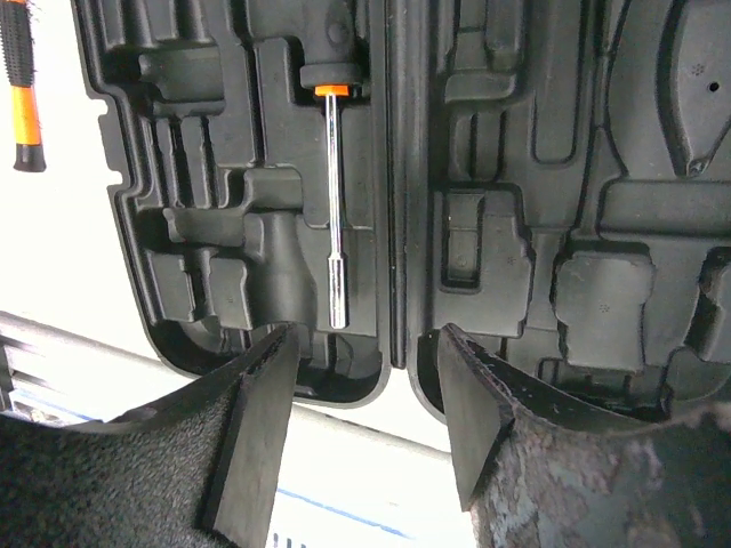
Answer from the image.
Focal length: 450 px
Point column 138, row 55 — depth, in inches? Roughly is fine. Around 8 inches.
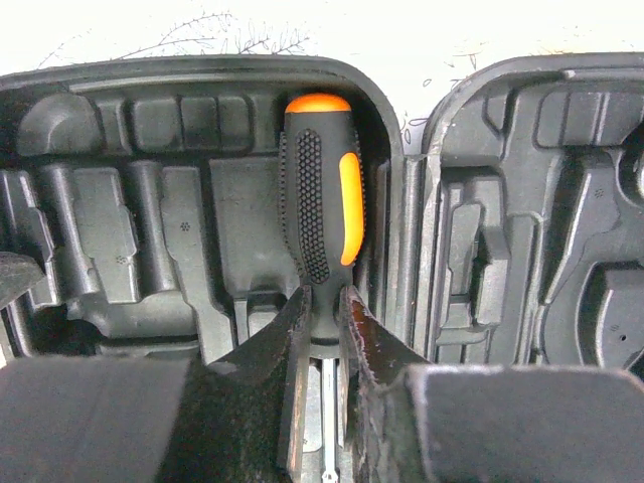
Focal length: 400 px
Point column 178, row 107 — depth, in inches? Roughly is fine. Around 6 inches.
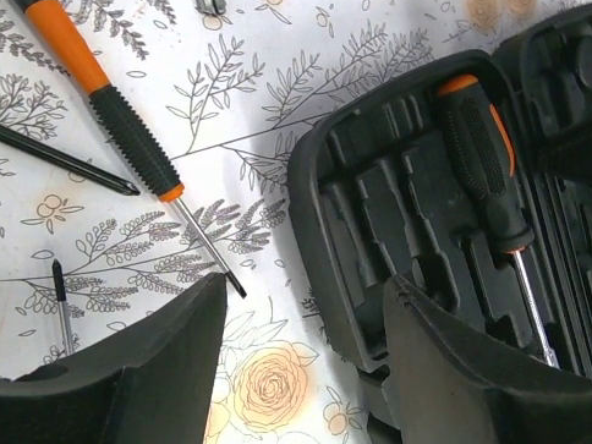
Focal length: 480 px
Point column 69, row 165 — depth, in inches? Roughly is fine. Around 7 inches.
